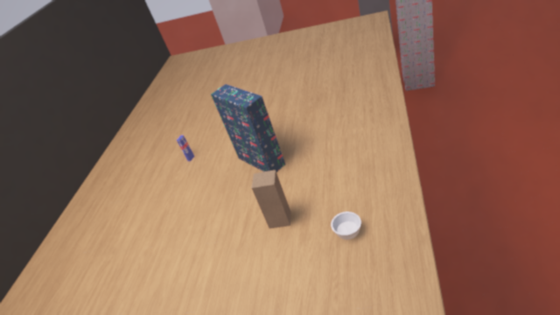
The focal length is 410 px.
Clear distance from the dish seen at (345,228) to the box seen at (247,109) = 0.252 m
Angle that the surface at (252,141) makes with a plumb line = 0 deg
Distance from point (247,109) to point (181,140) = 0.328 m
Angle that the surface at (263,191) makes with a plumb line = 1 deg
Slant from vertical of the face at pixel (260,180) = 90 deg
